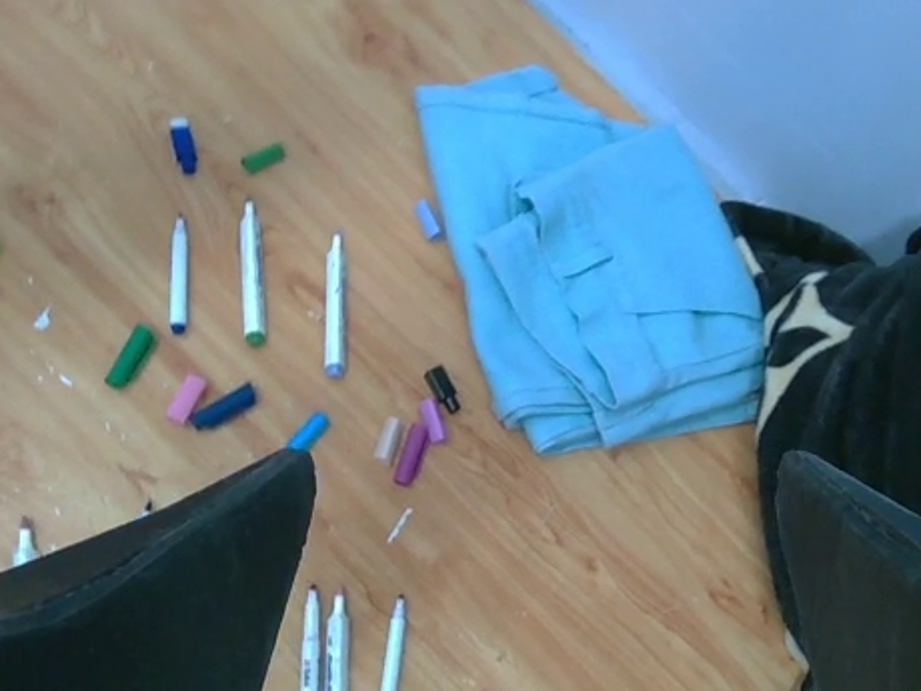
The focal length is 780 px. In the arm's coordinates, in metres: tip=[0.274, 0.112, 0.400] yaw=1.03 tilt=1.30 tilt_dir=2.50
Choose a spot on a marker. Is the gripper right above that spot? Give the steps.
Marker: pixel (339, 625)
Going straight down, the gripper lands at: (342, 634)
Offset right in the image ≈ -0.002 m
Offset up in the image ≈ 0.005 m
Image right, in the arm's axes = (cos(yaw), sin(yaw)) = (cos(1.03), sin(1.03)) = (0.515, 0.857)
Image up, in the arm's axes = (-sin(yaw), cos(yaw)) = (-0.857, 0.515)
Move = offset right × image right + offset up × image up = -0.002 × (0.515, 0.857) + 0.005 × (-0.857, 0.515) = (-0.005, 0.001) m
Goal = tip + move = (0.274, 0.112) + (-0.005, 0.001) = (0.269, 0.113) m
Distance to move = √((-0.005)² + 0.001²) = 0.005 m
Lined up (within 0.02 m)? 0.005 < 0.02, so yes
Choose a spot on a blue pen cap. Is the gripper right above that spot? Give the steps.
Blue pen cap: pixel (317, 423)
Going straight down, the gripper lands at: (342, 634)
Offset right in the image ≈ -0.031 m
Offset up in the image ≈ 0.129 m
Image right, in the arm's axes = (cos(yaw), sin(yaw)) = (cos(1.03), sin(1.03)) = (0.515, 0.857)
Image up, in the arm's axes = (-sin(yaw), cos(yaw)) = (-0.857, 0.515)
Move = offset right × image right + offset up × image up = -0.031 × (0.515, 0.857) + 0.129 × (-0.857, 0.515) = (-0.127, 0.040) m
Goal = tip + move = (0.274, 0.112) + (-0.127, 0.040) = (0.147, 0.152) m
Distance to move = √((-0.127)² + 0.040²) = 0.133 m
Lined up (within 0.02 m)? 0.133 ≥ 0.02, so no
